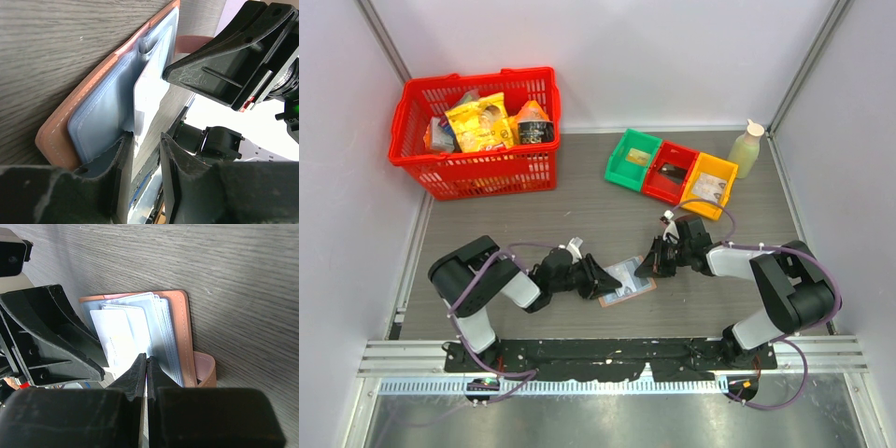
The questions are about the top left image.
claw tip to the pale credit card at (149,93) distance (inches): 1.4
